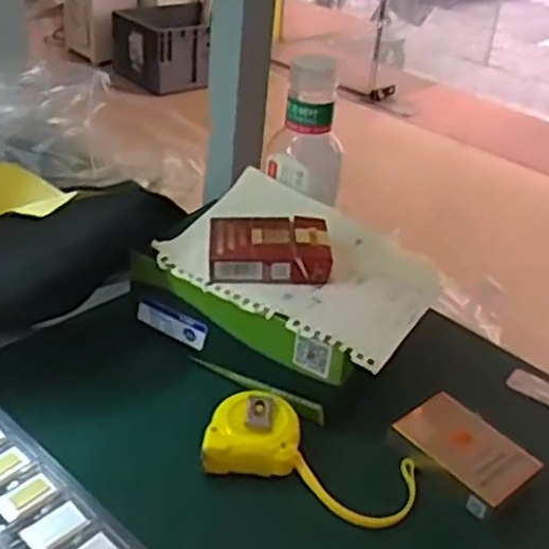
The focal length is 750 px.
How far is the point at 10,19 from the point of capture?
0.94 meters

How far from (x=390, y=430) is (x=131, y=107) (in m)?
1.07

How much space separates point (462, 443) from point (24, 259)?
1.212 feet

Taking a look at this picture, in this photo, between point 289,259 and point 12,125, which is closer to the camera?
point 289,259

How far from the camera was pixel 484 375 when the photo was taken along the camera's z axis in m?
0.61

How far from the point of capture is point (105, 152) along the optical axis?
58.38 inches

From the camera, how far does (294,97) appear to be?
616mm

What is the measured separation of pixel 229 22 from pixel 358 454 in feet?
1.20

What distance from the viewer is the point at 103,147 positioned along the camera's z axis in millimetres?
1481

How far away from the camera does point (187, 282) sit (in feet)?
1.82

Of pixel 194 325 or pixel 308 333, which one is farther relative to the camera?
pixel 194 325

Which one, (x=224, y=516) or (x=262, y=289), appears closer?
(x=224, y=516)

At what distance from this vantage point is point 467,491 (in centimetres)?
48.1

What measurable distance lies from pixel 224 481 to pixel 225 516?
23 millimetres

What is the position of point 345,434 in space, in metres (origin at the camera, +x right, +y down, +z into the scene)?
(0.051, 0.113, 0.532)

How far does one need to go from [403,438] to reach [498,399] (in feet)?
0.41

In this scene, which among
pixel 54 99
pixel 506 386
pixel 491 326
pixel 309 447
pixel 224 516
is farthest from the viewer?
pixel 491 326

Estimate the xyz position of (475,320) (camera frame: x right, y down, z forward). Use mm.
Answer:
(314, 72, 1161)

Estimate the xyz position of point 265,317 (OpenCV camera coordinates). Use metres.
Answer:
(-0.006, 0.030, 0.524)

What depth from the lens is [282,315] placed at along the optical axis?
518 mm

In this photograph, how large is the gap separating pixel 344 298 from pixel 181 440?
0.15m

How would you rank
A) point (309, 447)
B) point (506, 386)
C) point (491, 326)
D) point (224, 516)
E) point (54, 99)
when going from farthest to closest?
point (491, 326) > point (54, 99) > point (506, 386) > point (309, 447) > point (224, 516)

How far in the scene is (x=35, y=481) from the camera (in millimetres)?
406
